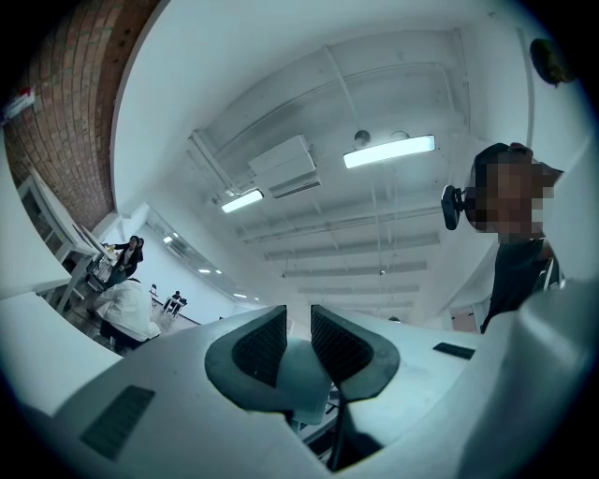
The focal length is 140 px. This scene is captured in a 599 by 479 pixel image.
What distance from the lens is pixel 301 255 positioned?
13.930 ft

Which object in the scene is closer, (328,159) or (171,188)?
(328,159)

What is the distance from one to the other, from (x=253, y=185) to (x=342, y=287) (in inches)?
180.84

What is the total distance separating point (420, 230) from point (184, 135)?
4801 millimetres

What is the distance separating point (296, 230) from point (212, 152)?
7.996 feet

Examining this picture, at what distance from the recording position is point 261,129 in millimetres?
1834

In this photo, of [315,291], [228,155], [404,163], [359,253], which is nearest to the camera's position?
[404,163]

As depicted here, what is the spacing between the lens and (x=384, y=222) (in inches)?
108.45

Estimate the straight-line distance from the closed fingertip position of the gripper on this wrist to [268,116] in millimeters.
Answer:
2332

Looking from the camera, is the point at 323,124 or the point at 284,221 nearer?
the point at 323,124

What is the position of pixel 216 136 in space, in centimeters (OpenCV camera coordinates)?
(-136.9, -172.9, 188.2)

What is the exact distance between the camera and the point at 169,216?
2605mm

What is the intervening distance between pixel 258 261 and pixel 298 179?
357.2cm

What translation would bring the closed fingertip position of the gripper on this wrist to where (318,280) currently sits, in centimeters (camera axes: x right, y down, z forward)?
(72.3, 144.3, 489.8)

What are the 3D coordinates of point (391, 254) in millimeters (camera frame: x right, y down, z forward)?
(2456, 397, 3352)

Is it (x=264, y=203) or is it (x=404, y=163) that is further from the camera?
(x=264, y=203)

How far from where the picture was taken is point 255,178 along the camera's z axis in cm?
198.0

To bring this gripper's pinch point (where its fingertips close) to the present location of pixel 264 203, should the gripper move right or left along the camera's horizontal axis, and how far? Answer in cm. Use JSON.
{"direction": "left", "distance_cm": 79.3}

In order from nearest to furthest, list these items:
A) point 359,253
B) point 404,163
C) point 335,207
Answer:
point 404,163 < point 335,207 < point 359,253

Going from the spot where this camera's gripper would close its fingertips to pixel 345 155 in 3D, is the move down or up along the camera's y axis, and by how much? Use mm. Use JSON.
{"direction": "up", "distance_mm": 1103}

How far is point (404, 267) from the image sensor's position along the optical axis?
3614mm

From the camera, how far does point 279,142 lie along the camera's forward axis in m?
1.980

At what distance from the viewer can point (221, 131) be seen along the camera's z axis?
71.40 inches

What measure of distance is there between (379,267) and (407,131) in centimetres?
346.8

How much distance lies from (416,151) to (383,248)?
248.8cm

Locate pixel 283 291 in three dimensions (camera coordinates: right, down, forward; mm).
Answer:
(-628, 2152, 5603)

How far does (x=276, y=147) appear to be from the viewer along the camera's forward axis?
1.589 meters
